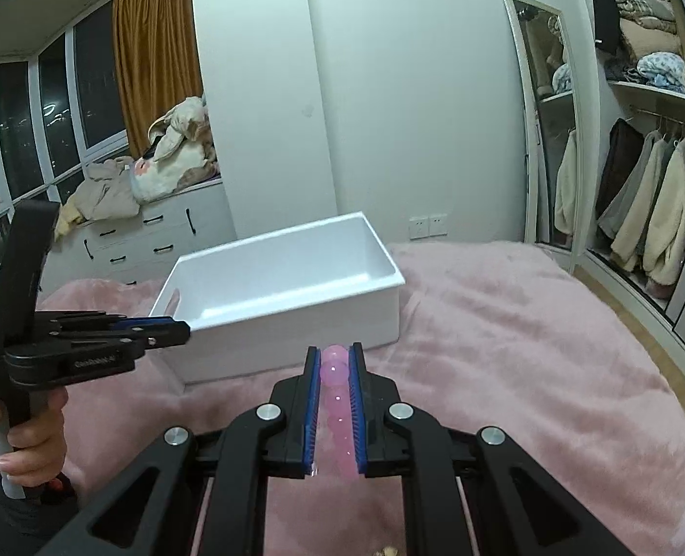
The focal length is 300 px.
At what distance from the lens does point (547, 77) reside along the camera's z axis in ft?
4.173

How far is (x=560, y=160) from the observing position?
1463 millimetres

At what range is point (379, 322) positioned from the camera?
32.1 cm

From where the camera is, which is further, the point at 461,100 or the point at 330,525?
the point at 461,100

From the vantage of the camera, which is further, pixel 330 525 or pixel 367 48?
pixel 367 48

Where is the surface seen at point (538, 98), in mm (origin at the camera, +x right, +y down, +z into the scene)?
(1292, -1170, 1384)

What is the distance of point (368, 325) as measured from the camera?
12.58 inches

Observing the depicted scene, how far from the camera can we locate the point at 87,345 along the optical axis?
0.387 ft

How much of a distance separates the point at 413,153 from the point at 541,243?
1210mm

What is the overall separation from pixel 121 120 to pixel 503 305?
2.397 meters

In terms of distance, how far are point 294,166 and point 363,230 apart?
0.638 m

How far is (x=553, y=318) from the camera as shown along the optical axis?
31.5 cm

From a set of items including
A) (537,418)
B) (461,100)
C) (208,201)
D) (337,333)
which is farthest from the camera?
(208,201)

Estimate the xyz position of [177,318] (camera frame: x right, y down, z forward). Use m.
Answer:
(-0.230, 0.056, 0.371)

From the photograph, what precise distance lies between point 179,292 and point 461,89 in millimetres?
1143

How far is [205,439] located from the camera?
64 millimetres

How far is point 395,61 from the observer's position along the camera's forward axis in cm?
84.7

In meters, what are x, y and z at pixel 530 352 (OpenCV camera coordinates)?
(0.214, 0.084, 0.285)

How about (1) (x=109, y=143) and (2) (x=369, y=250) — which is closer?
(2) (x=369, y=250)

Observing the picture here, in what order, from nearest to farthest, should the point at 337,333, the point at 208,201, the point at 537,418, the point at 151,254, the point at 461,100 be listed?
the point at 537,418 < the point at 337,333 < the point at 461,100 < the point at 208,201 < the point at 151,254

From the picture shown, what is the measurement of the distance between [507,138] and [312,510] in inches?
53.02

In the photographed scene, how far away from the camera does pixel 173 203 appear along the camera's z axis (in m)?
1.271

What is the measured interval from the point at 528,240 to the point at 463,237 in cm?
30.7
